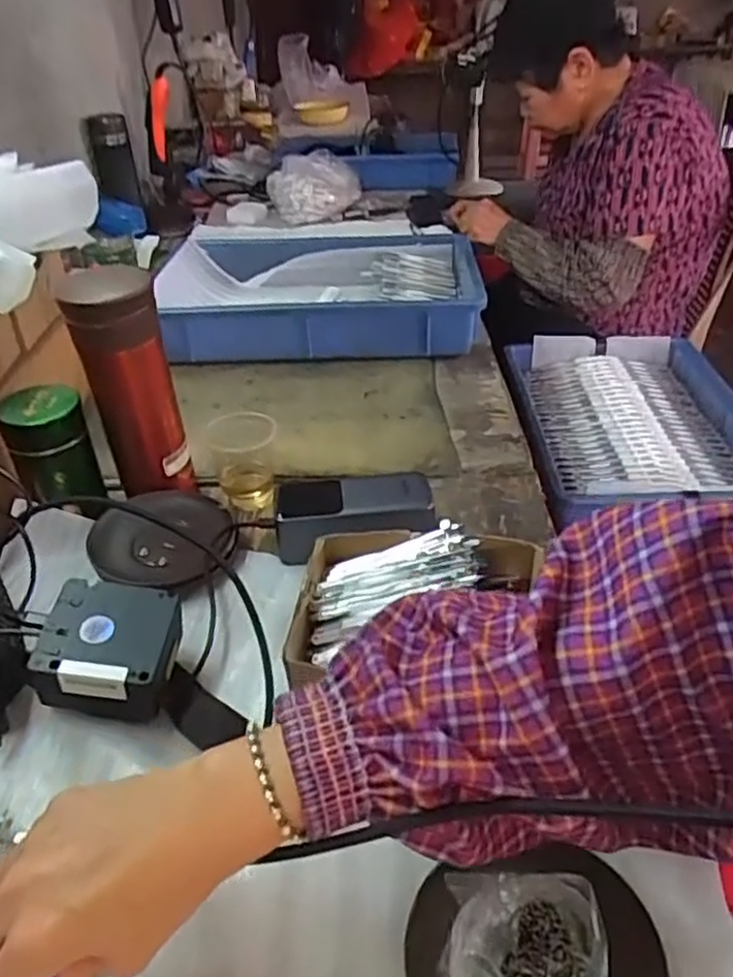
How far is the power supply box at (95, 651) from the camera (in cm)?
47.7
